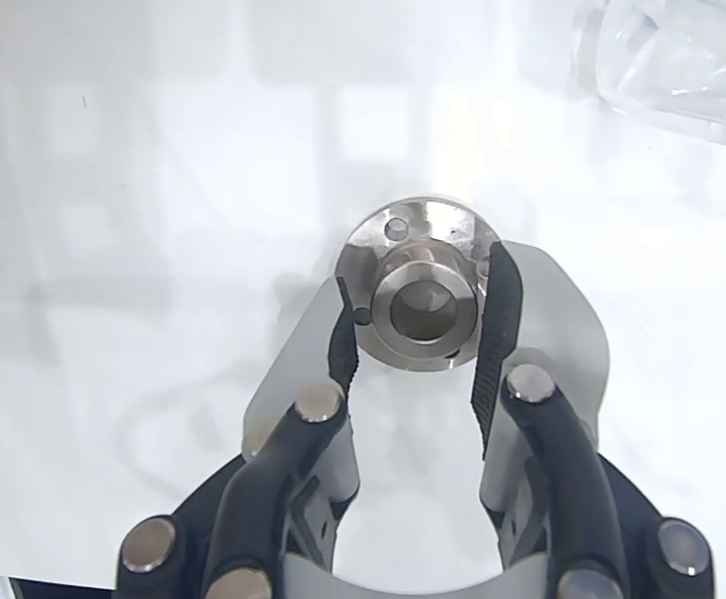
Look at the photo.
1. Camera-to-spot at pixel column 57, row 263 range?
approx. 6.9in
2. Which has the larger depth value, the spot at pixel column 152, row 481 or the spot at pixel column 209, row 142?
the spot at pixel column 152, row 481
3. Which of the spot at pixel column 244, row 221 or the spot at pixel column 307, row 23 is the shorter distance from the camera?
the spot at pixel column 307, row 23
4. How far does the camera sit from the spot at pixel column 722, row 201?
approx. 5.3in
